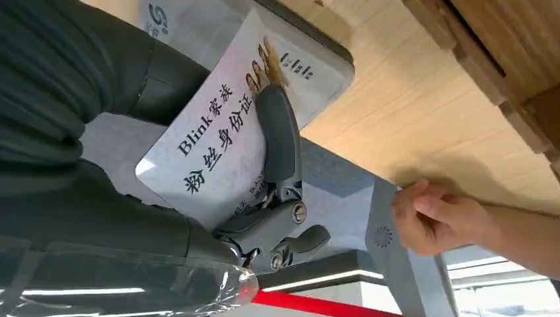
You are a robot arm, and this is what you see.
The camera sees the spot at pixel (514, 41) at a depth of 0.120 m.
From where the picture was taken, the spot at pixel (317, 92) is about 0.186 m away.
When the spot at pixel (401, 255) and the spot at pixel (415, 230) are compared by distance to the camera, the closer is the spot at pixel (415, 230).
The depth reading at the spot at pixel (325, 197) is 2.097 m.
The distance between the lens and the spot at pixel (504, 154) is 0.281 m.
